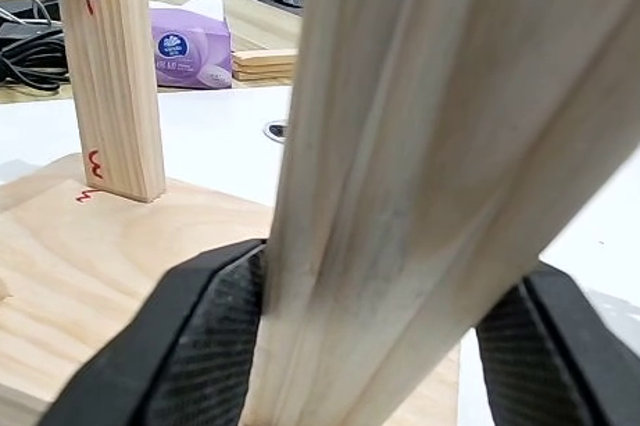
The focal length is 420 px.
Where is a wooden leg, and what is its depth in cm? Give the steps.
Position in the image: (499, 135)
Endpoints: (390, 35), (580, 206)
Size in pixels = sqrt((580 - 390)^2 + (206 - 35)^2) = 256 px
Actual size: about 3.5 cm
Depth = focal length * actual size / size in pixels = 420 * 3.5 / 256 = 5.7 cm
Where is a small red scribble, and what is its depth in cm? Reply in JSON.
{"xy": [95, 153], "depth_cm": 20.8}
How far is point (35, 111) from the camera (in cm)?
32.2
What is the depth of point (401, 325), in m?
0.081
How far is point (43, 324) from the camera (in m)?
0.141
